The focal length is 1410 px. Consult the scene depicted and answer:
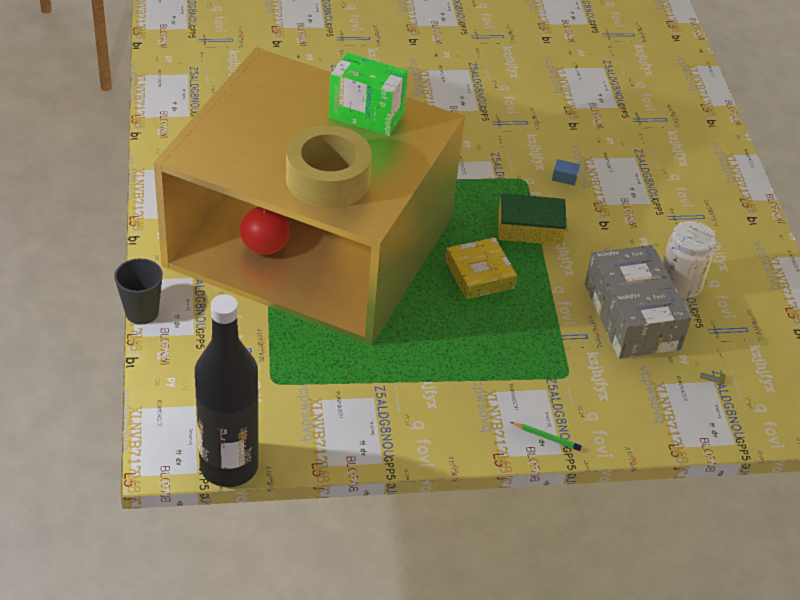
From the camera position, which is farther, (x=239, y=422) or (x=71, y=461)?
(x=71, y=461)

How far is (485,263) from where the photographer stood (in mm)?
2070

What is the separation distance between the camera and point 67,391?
2915 millimetres

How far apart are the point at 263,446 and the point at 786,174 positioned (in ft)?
6.970

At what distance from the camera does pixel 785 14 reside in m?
4.047

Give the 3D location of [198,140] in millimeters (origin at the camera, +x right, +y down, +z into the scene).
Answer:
(-279, -221, 1953)

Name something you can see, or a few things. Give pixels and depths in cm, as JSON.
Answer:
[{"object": "box", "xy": [367, 93], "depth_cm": 194.8}, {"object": "pencil", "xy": [548, 436], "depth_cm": 188.1}]

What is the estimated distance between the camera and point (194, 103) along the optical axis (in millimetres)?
2322

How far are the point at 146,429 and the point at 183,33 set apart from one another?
874 millimetres

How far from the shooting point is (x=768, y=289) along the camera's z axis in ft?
6.934

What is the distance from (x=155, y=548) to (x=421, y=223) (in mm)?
1009

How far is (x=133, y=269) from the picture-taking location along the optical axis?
6.455ft

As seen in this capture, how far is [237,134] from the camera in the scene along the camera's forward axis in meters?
1.967

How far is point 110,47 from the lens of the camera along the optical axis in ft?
12.217

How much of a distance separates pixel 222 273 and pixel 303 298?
0.127 metres

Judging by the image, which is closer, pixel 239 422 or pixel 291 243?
pixel 239 422

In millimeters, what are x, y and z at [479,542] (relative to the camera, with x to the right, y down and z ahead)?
(154, 470, 2728)
